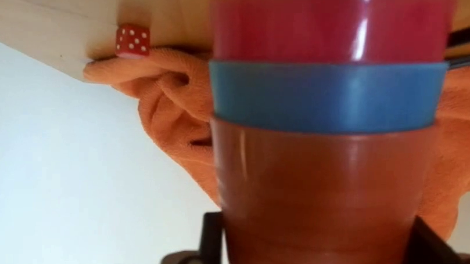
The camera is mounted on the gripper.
Measure the width of the blue cup @ column 293, row 98 from the image. Reply in plain English. The real-world width of the blue cup @ column 293, row 98 is close to 1.8cm.
In the actual world, the orange cup @ column 322, row 191 is how far from the blue cup @ column 293, row 98? Reply in plain English. The vector from the orange cup @ column 322, row 191 to the blue cup @ column 293, row 98 has a length of 2.7cm.
Say the depth of the orange cup @ column 322, row 191. Reply in plain English. The picture puts the orange cup @ column 322, row 191 at a depth of 11.8cm.
What is the true length of the blue cup @ column 293, row 98, not its size in pixels? Reply in plain English. The longest visible dimension of the blue cup @ column 293, row 98 is 6.4cm.
